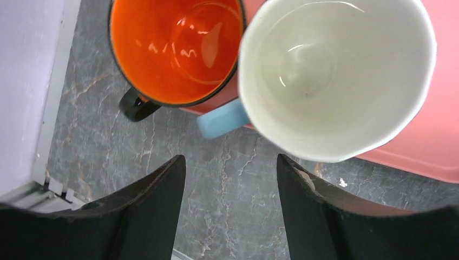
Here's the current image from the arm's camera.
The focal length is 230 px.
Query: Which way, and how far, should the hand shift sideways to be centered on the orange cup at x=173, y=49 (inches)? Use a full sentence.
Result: To line the gripper up with the orange cup at x=173, y=49, it needs to move 2.0in left.
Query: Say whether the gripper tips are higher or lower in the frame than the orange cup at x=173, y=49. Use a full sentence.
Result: The gripper tips are lower in the frame.
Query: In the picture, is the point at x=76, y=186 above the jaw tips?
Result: No.
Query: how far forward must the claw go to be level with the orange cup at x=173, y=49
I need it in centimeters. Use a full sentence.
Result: Moving straight along its axis, the tool tip reaches the level of the orange cup at x=173, y=49 after 11.4cm.
